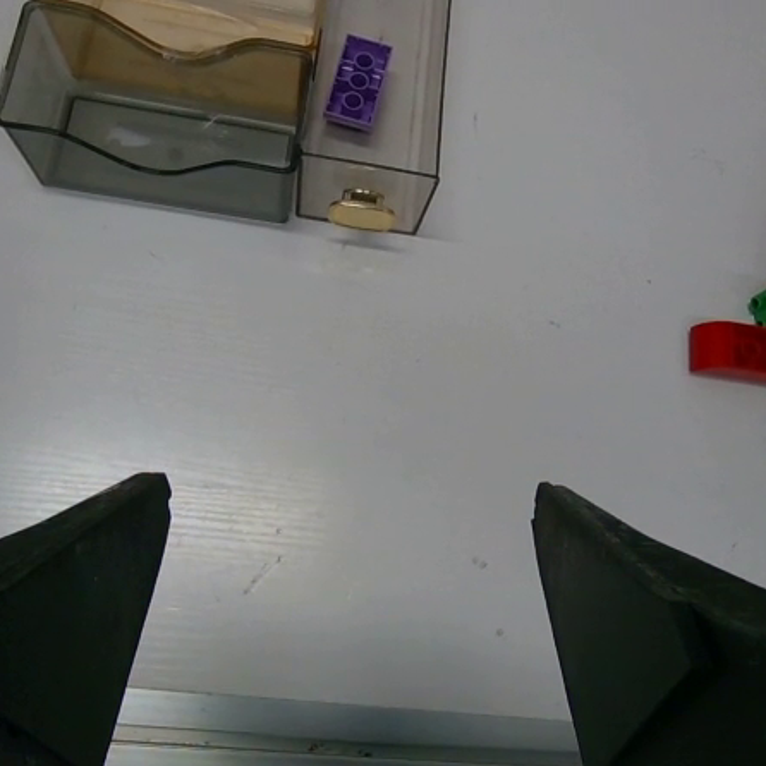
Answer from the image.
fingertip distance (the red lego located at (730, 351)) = 0.362 meters
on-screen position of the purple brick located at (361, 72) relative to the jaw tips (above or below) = above
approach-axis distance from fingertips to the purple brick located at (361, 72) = 0.363 meters
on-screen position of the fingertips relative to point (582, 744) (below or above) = above
